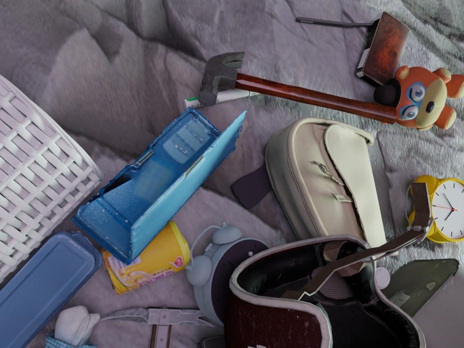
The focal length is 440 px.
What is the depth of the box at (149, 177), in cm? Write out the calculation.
Edges: (244, 111), (114, 256)
Real span ~ 24.4 cm
Apparent span = sqrt((244 - 114)**2 + (256 - 111)**2) = 195 px
Depth = focal length * real span / apparent span = 440 * 24.4 / 195 = 55.1 cm
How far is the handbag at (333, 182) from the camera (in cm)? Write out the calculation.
Edges: (311, 117), (311, 238)
Real span ~ 17.9 cm
Apparent span = 238 - 117 = 121 px
Depth = focal length * real span / apparent span = 440 * 17.9 / 121 = 65.1 cm
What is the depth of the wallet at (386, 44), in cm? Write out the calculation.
Edges: (394, 17), (371, 84)
Real span ~ 12.4 cm
Apparent span = sqrt((394 - 371)**2 + (84 - 17)**2) = 71 px
Depth = focal length * real span / apparent span = 440 * 12.4 / 71 = 76.8 cm
